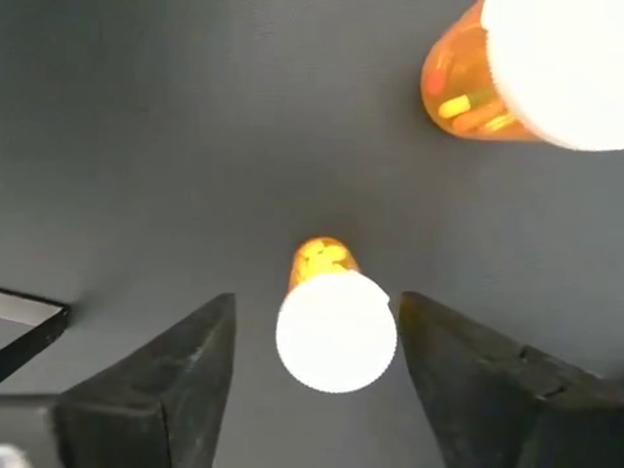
sensor-to-point (x=570, y=263) distance: 151 mm
sensor-to-point (x=285, y=34) distance: 137 mm
sensor-to-point (x=124, y=135) distance: 142 mm
sensor-to-point (x=82, y=220) distance: 147 mm
sensor-to-point (x=146, y=235) distance: 148 mm
sensor-to-point (x=72, y=148) distance: 142 mm
Distance (point (x=82, y=220), point (x=146, y=235)): 24 mm
point (x=183, y=174) → point (x=124, y=135) length: 25 mm
